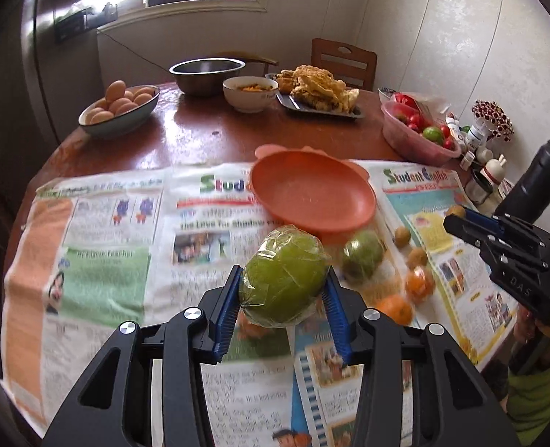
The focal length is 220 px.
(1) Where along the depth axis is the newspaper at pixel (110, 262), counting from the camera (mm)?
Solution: 187 mm.
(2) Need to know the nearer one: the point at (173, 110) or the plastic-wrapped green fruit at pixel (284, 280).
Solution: The plastic-wrapped green fruit at pixel (284, 280).
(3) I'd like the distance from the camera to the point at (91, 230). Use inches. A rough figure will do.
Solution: 8 in.
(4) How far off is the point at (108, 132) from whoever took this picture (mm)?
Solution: 296 mm.
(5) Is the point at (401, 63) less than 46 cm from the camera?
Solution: No.
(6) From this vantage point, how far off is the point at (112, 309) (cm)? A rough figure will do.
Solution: 16 cm.
